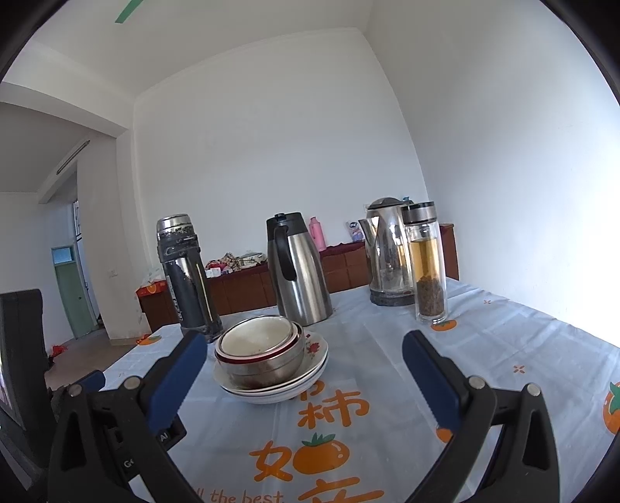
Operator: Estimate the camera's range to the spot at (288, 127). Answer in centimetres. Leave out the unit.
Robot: 244.3
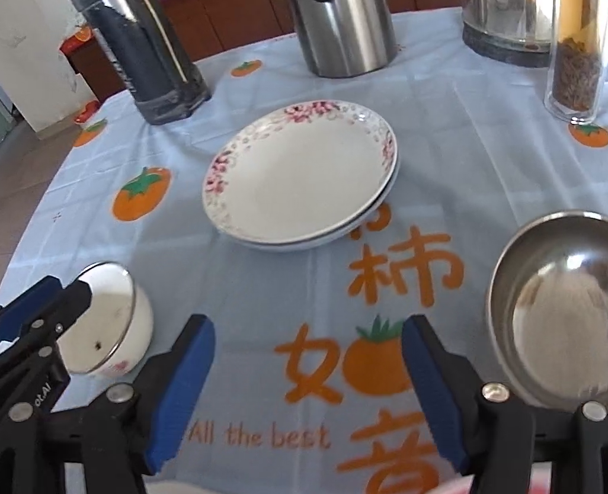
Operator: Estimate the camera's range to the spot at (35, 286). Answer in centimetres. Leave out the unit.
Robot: 17.4
